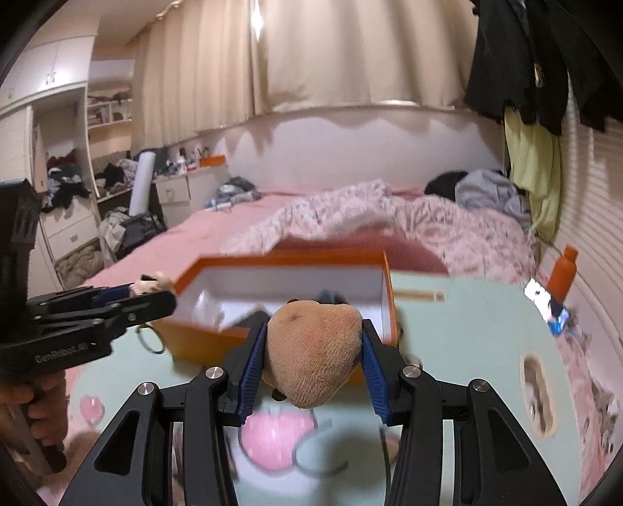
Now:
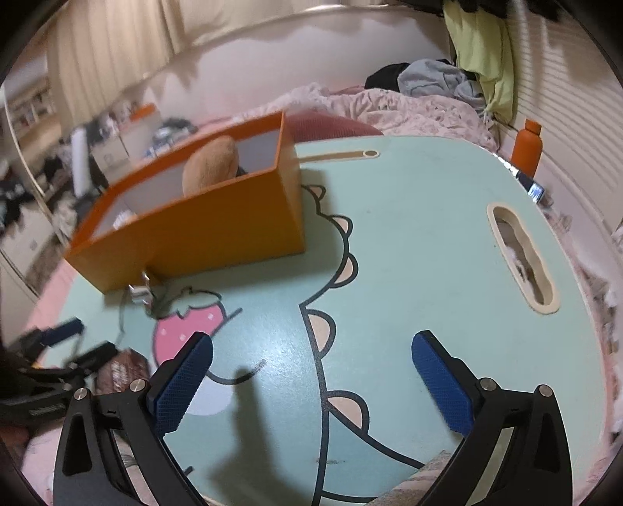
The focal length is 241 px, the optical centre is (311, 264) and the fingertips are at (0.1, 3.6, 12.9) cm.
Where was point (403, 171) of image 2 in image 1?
[463, 319]
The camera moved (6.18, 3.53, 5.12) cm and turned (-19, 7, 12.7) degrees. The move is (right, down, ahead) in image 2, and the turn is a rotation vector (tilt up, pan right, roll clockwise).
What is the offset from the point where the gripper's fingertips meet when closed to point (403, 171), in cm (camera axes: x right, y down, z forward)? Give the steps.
Same point in image 1: (463, 319)
Lens distortion: too large to triangulate
Depth by eye ≈ 21.3 cm
Right of the camera ≈ 9.1 cm
Down from the camera ≈ -9.3 cm
From the fingertips = (right, down, depth) - fingertips = (9.1, -9.3, 21.3) - (0.1, 3.6, 12.9) = (9.0, -12.9, 8.4) cm
Would the fingertips close on that exact spot? no
